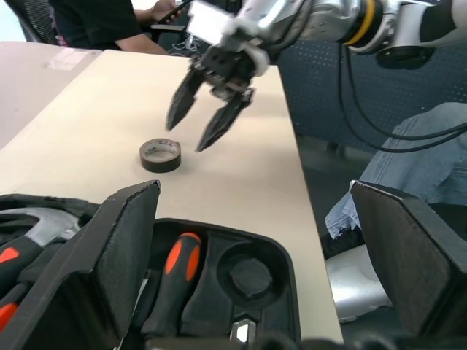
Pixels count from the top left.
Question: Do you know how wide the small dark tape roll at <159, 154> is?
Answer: Roughly 48 millimetres

